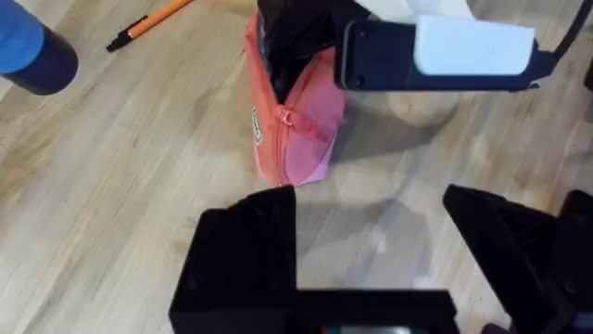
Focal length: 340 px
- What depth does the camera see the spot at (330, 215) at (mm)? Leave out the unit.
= 377
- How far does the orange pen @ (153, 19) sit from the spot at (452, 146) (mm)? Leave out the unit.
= 392
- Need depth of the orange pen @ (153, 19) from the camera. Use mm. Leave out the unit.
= 418
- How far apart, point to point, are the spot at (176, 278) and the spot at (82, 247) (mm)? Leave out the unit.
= 113
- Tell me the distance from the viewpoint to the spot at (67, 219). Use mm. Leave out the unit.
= 381
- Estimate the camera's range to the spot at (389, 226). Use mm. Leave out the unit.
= 374
